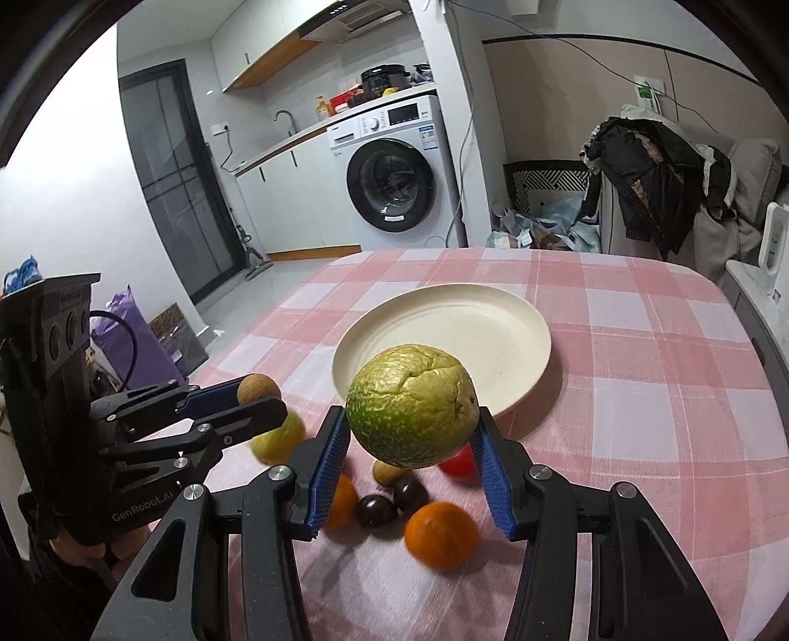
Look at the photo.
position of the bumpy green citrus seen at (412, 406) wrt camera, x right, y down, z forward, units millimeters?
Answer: (1, 21, 93)
